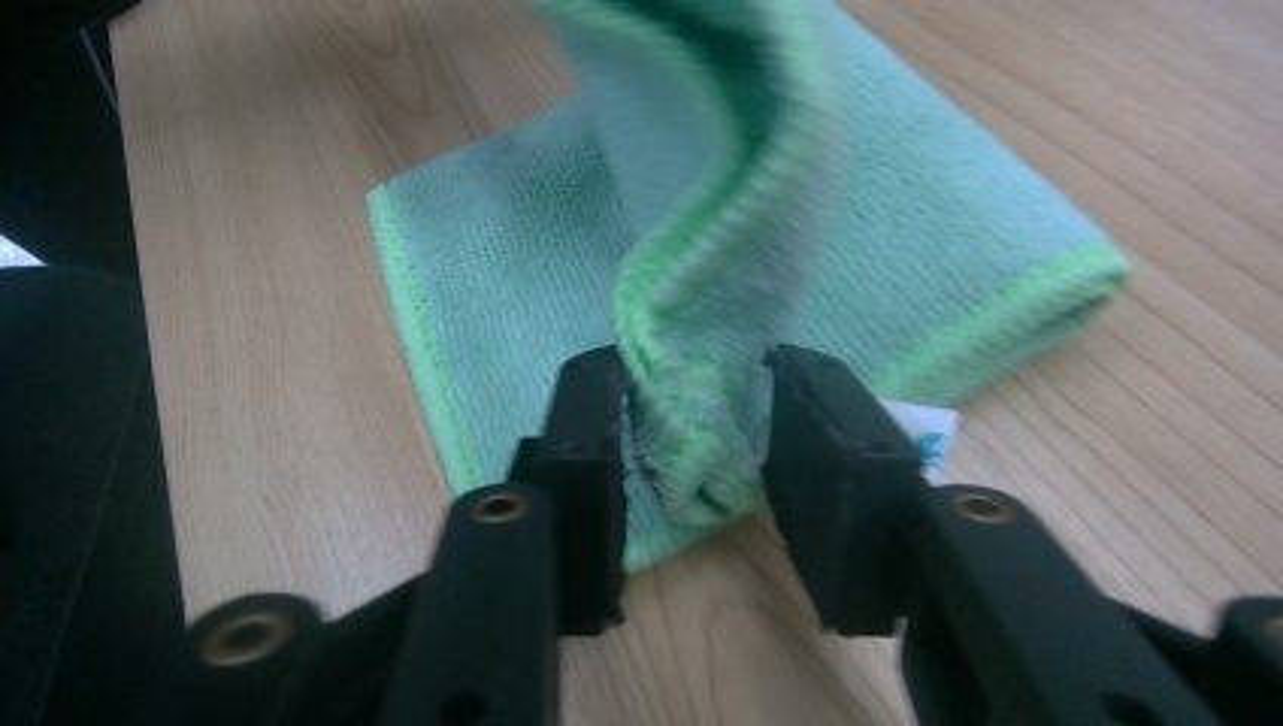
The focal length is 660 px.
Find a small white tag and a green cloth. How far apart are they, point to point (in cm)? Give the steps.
Small white tag: pixel (927, 421), depth ~ 10.8 cm
Green cloth: pixel (761, 198), depth ~ 9.4 cm
Gap across the image ~ 4.5 cm
Depth gap = 10.8 - 9.4 = 1.4 cm
Total distance = sqrt(gap across the image**2 + depth gap**2) = sqrt(4.5**2 + 1.4**2) = 4.7 cm
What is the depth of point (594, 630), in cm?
7.8
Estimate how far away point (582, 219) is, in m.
0.168
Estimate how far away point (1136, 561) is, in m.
0.109
